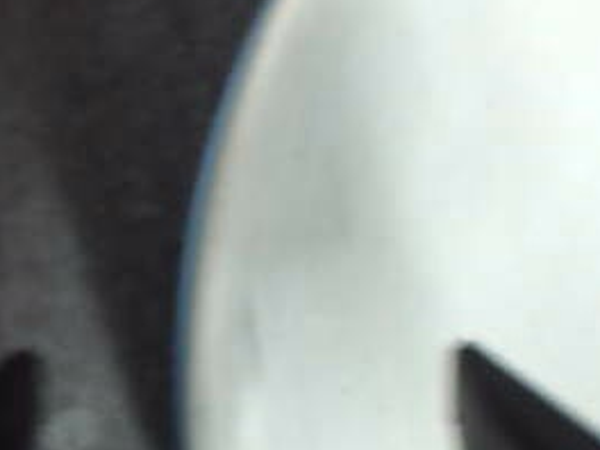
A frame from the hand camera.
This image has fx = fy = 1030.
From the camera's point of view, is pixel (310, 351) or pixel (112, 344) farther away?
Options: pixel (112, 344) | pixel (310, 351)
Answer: pixel (112, 344)
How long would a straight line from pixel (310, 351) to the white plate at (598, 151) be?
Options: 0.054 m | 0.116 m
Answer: 0.054 m
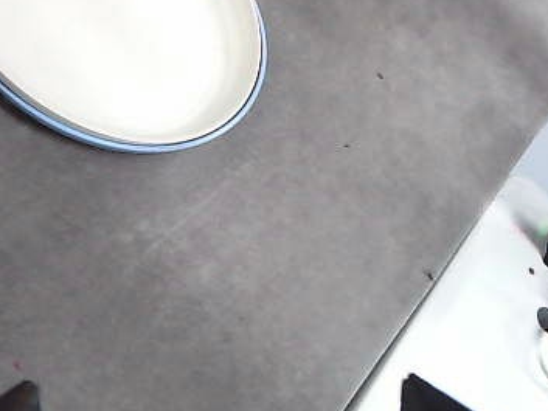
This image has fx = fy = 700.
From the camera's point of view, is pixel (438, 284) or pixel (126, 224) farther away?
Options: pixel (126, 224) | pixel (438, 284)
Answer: pixel (438, 284)
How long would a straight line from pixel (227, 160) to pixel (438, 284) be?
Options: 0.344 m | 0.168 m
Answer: 0.168 m
